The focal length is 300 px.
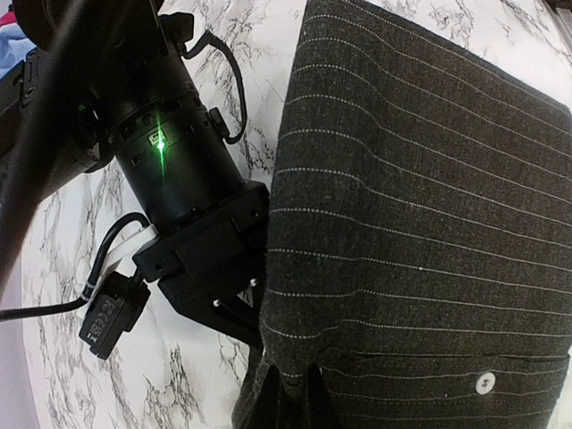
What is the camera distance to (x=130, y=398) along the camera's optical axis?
0.776ft

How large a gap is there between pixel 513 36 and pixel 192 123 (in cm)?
28.1

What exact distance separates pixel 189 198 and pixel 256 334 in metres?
0.08

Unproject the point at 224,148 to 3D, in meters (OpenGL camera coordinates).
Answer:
(-0.032, 0.035, -0.141)

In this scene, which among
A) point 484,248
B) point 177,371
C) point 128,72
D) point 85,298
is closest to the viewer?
point 128,72

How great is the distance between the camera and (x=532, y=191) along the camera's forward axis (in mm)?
173

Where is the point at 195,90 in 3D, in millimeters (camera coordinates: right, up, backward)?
(-46, 62, -131)

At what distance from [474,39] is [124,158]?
0.28 metres

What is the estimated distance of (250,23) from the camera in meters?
0.26

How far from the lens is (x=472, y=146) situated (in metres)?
0.17

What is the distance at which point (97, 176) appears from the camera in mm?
288

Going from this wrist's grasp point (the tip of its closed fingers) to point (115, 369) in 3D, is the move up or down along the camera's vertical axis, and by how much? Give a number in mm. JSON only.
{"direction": "down", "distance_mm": 99}

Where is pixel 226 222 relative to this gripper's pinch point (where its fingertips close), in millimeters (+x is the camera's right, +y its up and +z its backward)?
(-29, 52, -34)

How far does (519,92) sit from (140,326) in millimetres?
384

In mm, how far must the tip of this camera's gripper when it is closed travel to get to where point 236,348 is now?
137

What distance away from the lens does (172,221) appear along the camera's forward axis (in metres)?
0.13

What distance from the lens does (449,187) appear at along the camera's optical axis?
6.70 inches

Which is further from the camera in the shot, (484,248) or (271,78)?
(271,78)

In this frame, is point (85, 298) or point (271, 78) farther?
point (271, 78)

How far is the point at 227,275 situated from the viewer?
13.4 centimetres

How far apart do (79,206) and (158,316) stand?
0.17 meters

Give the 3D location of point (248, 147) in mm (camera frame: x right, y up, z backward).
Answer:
(-35, 59, -237)

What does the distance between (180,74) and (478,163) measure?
18.5 cm

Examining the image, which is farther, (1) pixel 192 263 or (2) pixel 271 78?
(2) pixel 271 78

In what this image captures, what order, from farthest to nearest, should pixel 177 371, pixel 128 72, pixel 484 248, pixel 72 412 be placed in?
1. pixel 72 412
2. pixel 177 371
3. pixel 484 248
4. pixel 128 72

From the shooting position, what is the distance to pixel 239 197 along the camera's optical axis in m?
0.13

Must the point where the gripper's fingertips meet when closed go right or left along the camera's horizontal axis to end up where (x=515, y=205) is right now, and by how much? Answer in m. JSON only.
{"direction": "right", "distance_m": 0.156}
